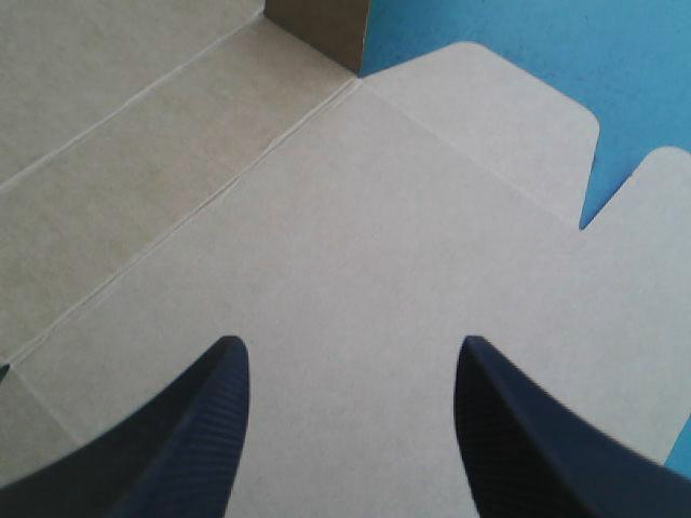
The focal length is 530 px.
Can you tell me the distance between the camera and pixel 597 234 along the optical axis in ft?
1.134

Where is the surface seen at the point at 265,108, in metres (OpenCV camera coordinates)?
(-0.055, -0.087, 0.371)

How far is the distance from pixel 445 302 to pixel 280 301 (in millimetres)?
97

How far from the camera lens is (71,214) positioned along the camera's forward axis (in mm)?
320

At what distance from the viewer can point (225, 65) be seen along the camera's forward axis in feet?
1.269

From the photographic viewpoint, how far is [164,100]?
366 millimetres

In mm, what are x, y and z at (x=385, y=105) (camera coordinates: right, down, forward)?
(30, -92, 383)

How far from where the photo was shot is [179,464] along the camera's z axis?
77 mm

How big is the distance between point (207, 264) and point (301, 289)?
5.7 centimetres

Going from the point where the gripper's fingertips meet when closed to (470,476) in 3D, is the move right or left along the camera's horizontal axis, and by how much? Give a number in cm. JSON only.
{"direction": "right", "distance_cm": 2.5}

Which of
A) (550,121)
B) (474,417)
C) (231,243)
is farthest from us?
(550,121)

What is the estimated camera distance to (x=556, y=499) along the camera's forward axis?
2.72 inches

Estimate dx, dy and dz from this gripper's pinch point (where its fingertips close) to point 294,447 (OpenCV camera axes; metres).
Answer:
(-0.027, 0.076, 0.149)

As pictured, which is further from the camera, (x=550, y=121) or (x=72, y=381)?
(x=550, y=121)

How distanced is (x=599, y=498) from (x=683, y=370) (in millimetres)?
299

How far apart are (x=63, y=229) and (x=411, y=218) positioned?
8.24 inches

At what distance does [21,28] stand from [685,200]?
1.571 ft

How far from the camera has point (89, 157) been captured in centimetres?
34.0

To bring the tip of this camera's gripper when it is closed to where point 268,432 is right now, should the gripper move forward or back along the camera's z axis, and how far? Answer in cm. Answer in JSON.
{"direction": "forward", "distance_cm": 15.1}

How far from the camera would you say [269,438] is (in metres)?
0.272

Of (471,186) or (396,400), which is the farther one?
(471,186)

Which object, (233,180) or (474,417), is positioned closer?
(474,417)

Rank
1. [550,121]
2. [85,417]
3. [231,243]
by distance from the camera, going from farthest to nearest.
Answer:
[550,121] > [231,243] > [85,417]

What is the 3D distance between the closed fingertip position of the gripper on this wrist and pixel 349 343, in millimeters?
179

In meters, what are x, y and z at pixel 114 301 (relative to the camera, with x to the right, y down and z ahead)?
(-0.127, 0.038, 0.298)

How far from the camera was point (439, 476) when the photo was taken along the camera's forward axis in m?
0.271

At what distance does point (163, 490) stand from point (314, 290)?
0.792ft
